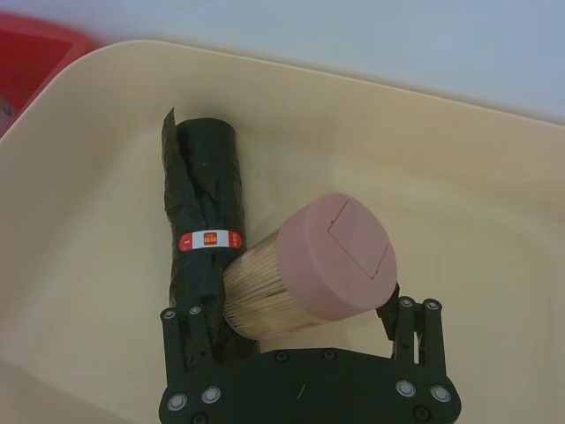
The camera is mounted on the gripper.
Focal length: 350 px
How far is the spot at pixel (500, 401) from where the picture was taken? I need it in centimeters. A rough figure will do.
Roughly 20 centimeters.
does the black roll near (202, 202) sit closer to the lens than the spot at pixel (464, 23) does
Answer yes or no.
No.
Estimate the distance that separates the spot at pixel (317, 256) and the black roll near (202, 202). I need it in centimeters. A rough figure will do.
Roughly 10 centimeters.
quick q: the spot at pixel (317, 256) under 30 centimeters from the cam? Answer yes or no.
Yes.
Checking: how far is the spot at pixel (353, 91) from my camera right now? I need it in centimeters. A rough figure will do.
Roughly 20 centimeters.
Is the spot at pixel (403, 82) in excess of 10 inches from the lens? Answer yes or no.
No.
